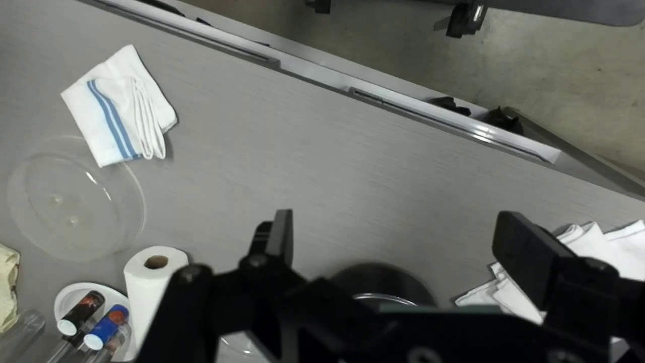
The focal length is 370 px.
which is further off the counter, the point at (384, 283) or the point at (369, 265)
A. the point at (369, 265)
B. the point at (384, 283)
B. the point at (384, 283)
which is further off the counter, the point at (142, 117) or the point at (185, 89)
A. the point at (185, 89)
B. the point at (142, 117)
B. the point at (142, 117)
